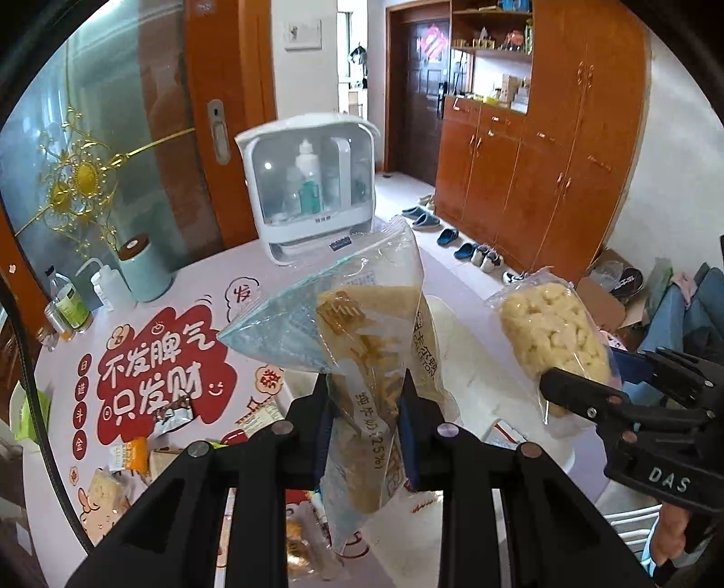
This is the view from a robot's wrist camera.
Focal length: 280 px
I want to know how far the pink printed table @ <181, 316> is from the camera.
48.1 cm

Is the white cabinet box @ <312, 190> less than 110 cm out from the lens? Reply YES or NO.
YES

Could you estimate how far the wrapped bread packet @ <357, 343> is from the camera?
10.2 cm

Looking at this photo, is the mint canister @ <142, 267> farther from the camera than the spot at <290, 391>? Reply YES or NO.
YES

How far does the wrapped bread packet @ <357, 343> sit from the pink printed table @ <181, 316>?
52.4 cm

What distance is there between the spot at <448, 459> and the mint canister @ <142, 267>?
64.0 cm

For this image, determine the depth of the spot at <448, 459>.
7.1 cm

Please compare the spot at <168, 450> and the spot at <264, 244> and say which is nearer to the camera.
the spot at <168, 450>

